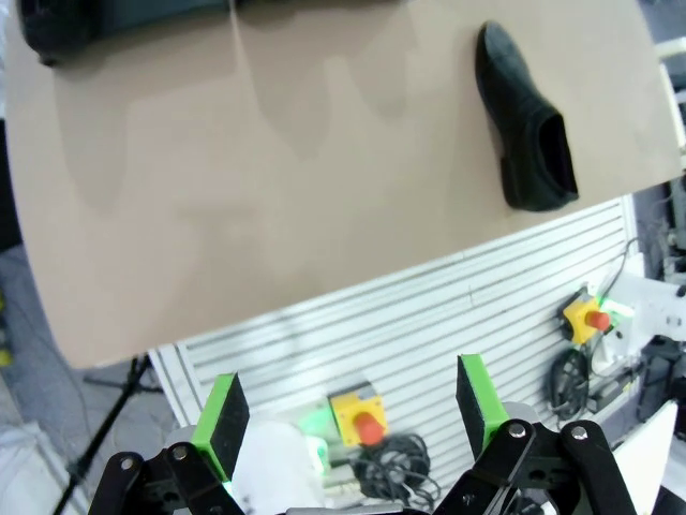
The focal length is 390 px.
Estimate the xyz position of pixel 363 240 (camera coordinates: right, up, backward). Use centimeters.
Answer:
(1.9, 2.8, -45.0)

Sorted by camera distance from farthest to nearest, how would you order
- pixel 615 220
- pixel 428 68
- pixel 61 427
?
1. pixel 61 427
2. pixel 615 220
3. pixel 428 68

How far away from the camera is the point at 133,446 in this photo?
48.74 inches

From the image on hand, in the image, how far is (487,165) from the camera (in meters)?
0.486

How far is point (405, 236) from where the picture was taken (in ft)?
1.521

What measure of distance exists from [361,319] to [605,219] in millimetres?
603

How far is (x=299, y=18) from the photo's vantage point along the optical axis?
39.9cm

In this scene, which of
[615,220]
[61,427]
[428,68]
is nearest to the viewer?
[428,68]

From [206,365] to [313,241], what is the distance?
27.5 centimetres

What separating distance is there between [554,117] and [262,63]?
357mm

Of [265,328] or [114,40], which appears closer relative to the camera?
[114,40]

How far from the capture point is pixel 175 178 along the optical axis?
38.5cm

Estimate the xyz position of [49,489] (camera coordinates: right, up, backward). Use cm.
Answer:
(-122.3, -92.3, -105.5)

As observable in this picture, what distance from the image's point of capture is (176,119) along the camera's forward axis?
14.85 inches

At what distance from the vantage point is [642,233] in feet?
5.948

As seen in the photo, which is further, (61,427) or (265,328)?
(61,427)

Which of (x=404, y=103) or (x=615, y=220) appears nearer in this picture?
(x=404, y=103)

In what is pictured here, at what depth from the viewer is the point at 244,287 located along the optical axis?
16.47 inches

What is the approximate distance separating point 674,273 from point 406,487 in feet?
8.081

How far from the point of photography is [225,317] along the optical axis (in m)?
0.416

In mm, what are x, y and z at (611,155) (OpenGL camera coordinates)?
(465, 193, -558)

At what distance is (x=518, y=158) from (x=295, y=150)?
27.2 centimetres

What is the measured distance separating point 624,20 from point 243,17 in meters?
0.771
